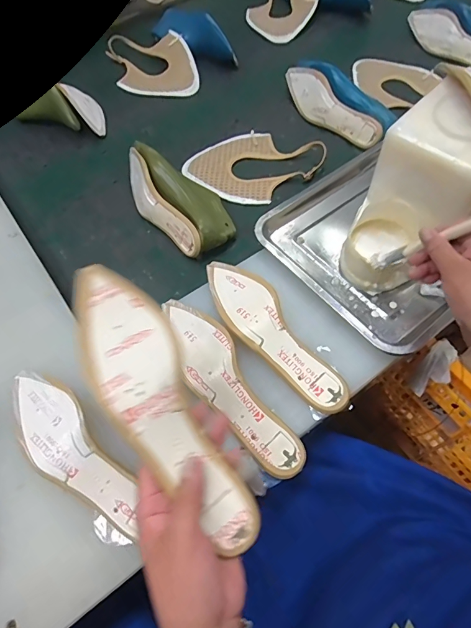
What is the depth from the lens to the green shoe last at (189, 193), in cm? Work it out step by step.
Opposite edges: (129, 150), (231, 240)
Physical span parallel to the image plane ≈ 23.2 cm
Span in pixels = √((231 - 129)² + (240 - 150)²) = 136 px
Focal length ≈ 400 px
Distance = focal length · physical span / span in pixels = 400 · 23.2 / 136 = 68.2 cm
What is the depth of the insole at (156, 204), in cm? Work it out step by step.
Opposite edges: (129, 158), (200, 253)
Physical span parallel to the image plane ≈ 20.1 cm
Span in pixels = √((200 - 129)² + (253 - 158)²) = 119 px
Distance = focal length · physical span / span in pixels = 400 · 20.1 / 119 = 67.6 cm
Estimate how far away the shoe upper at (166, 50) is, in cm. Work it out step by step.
Opposite edges: (107, 55), (193, 56)
Physical span parallel to the image plane ≈ 20.1 cm
Span in pixels = √((193 - 107)² + (56 - 55)²) = 86 px
Distance = focal length · physical span / span in pixels = 400 · 20.1 / 86 = 93.5 cm
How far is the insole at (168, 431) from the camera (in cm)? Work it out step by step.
Opposite edges: (89, 264), (233, 557)
Physical span parallel to the image plane ≈ 26.6 cm
Span in pixels = √((233 - 89)² + (557 - 264)²) = 326 px
Distance = focal length · physical span / span in pixels = 400 · 26.6 / 326 = 32.6 cm
